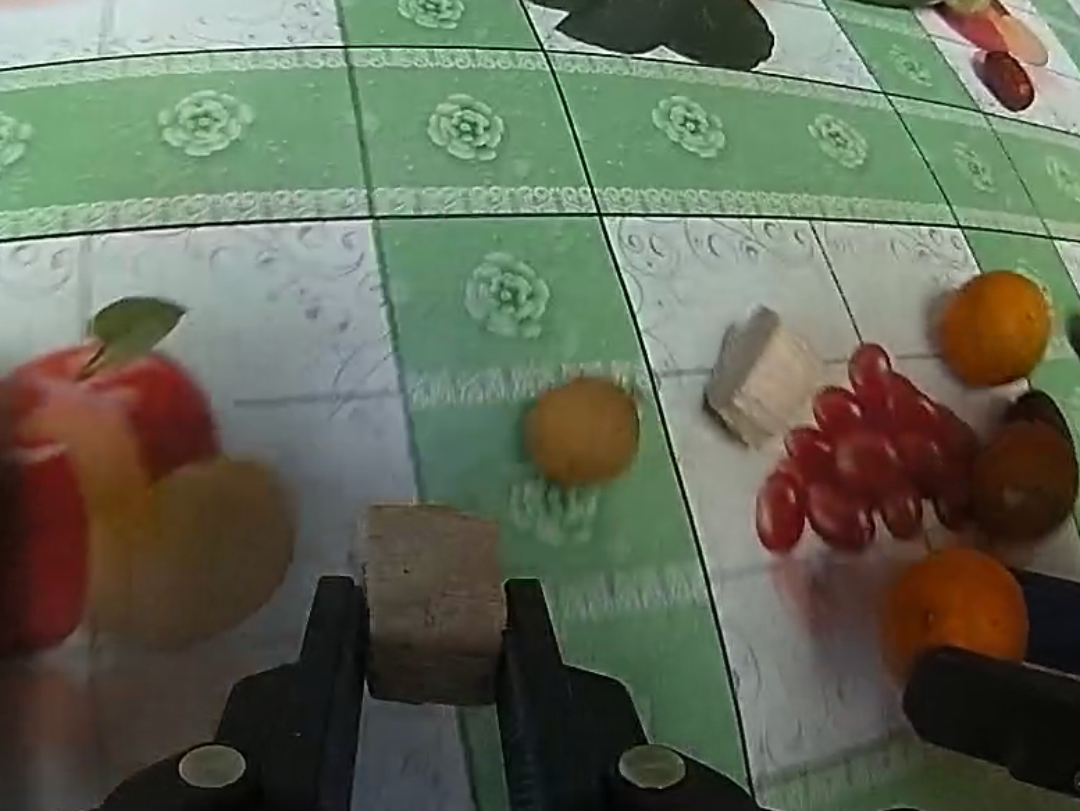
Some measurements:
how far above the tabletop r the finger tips 32 millimetres
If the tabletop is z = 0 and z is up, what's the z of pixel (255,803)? 76 millimetres
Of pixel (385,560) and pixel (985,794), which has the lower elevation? pixel (985,794)
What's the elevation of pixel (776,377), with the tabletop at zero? 24 millimetres
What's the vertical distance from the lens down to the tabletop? 164 millimetres
